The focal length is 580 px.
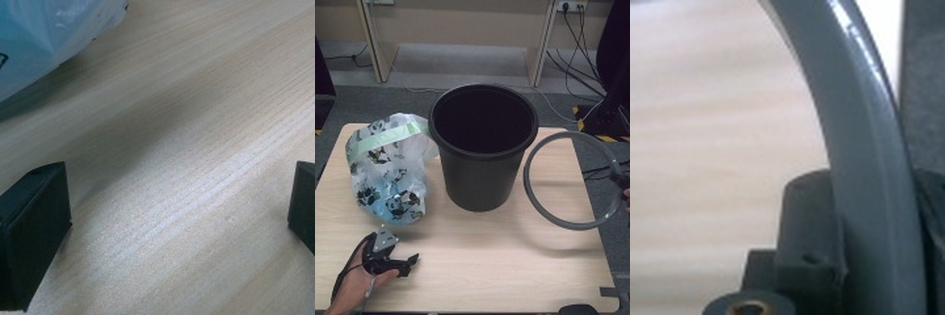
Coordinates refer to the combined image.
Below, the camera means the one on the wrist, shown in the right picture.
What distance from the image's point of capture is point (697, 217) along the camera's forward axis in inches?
11.26

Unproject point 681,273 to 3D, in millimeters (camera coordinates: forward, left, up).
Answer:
(267, 48, -53)

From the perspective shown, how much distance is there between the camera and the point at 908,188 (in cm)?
8.4

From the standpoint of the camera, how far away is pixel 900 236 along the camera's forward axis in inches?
3.19

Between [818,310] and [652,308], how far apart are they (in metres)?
0.202

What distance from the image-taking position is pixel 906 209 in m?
0.082

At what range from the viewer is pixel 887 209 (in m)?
0.082

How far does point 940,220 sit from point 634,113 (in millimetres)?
301

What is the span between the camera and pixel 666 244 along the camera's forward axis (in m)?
0.281

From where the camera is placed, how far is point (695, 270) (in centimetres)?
26.5

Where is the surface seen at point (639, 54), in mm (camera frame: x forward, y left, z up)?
(399, 99, 69)

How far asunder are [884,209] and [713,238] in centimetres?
20.0

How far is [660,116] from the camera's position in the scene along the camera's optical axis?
34.8cm

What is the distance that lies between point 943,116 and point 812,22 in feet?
3.586

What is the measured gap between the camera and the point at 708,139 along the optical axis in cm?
32.0

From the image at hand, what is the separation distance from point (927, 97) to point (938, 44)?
0.541ft

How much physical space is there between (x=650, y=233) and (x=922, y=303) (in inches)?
8.96

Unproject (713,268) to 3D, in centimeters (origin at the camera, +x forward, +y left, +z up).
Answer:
(26.3, 3.3, -5.0)
